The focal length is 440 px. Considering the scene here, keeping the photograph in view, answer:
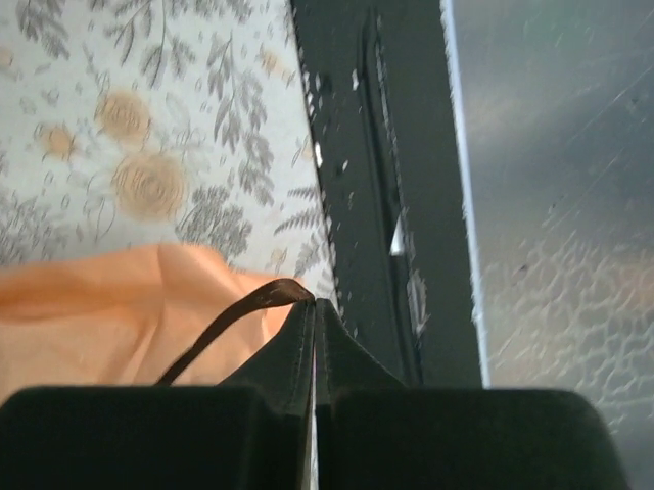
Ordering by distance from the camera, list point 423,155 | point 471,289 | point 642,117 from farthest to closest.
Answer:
point 642,117 > point 471,289 > point 423,155

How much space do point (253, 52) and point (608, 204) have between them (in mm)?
356

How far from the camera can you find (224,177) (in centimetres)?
28.0

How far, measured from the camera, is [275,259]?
29.8cm

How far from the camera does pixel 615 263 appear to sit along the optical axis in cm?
43.3

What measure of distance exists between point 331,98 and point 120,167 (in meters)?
0.145

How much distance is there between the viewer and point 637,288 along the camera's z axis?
45.1 centimetres

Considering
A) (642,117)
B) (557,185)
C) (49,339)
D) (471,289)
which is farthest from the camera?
(642,117)

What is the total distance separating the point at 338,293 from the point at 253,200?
0.297 ft

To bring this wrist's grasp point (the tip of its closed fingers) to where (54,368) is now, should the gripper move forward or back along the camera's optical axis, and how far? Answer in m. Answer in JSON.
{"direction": "forward", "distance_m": 0.050}

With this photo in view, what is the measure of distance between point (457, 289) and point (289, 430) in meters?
0.332

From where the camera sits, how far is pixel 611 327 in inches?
17.35

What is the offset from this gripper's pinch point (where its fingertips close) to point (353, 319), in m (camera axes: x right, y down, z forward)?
(0.023, 0.034, 0.175)

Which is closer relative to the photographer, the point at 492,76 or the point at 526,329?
the point at 492,76

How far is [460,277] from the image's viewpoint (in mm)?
358

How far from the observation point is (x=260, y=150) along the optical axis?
28.8cm

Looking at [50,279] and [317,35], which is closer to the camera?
[50,279]

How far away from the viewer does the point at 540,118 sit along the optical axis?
1.238 ft

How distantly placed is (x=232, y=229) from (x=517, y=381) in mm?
287

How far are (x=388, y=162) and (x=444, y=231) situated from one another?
0.072 m

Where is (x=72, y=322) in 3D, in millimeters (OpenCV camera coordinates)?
(-126, 38, 214)

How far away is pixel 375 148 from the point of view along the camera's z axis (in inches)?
12.65

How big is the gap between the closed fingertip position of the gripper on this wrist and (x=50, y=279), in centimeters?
14.3

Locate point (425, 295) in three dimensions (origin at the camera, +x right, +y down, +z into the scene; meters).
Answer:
(0.077, 0.040, 0.346)

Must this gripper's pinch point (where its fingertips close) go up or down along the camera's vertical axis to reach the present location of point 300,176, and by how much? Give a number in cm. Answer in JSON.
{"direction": "up", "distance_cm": 6.7}

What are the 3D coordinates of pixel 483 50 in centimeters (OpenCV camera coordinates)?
(12.5, -15.5, 35.0)

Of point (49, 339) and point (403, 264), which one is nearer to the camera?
point (49, 339)
